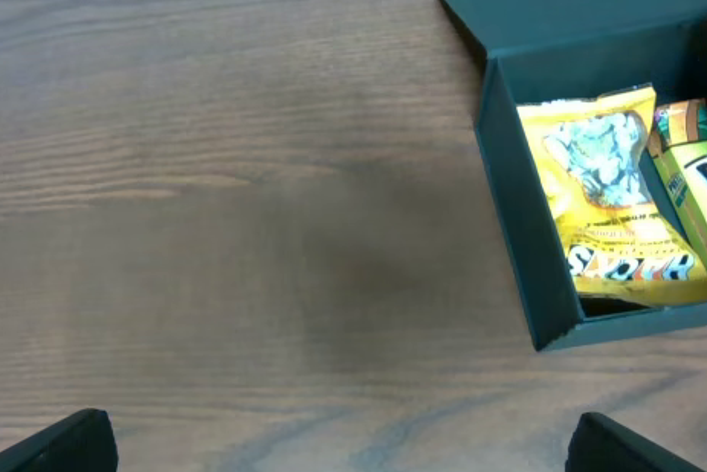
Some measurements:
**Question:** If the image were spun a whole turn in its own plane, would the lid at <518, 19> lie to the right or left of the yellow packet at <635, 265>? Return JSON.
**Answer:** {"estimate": "left"}

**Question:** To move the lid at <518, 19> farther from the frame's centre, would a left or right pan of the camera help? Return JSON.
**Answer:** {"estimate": "left"}

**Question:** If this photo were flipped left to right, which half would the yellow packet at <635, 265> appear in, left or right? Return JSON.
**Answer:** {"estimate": "left"}

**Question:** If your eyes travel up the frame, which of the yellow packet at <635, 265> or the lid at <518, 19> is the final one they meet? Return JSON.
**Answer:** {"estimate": "the lid"}

